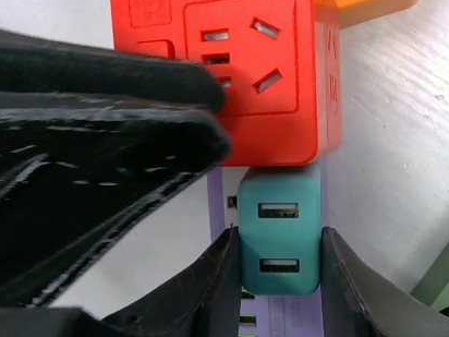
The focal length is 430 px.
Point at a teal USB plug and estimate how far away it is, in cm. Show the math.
Location: (278, 197)
Opposite edges: (239, 231), (321, 229)
Apparent span = √((321 - 239)² + (231 - 229)²) = 82 px
True span ≈ 2.6 cm
Depth = focal length × true span / apparent span = 430 × 2.6 / 82 = 13.6 cm
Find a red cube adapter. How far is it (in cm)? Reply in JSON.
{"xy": [246, 9], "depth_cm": 11.4}
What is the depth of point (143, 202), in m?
0.10
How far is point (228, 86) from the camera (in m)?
0.12
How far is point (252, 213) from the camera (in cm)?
13.4
